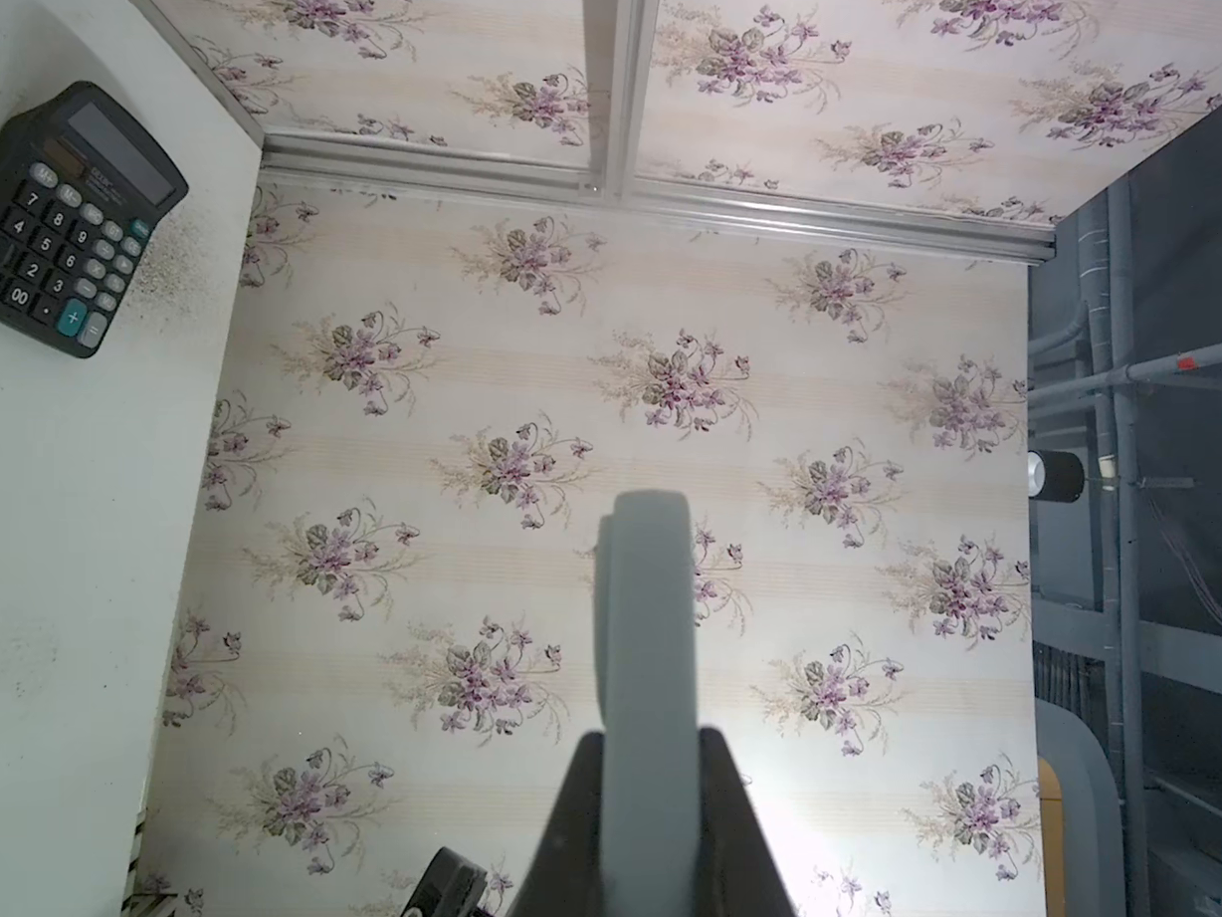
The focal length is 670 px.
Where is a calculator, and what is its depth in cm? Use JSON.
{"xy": [83, 188], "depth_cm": 44.2}
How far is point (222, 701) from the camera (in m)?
0.705
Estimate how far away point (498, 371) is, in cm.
79.1
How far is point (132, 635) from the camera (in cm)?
56.8
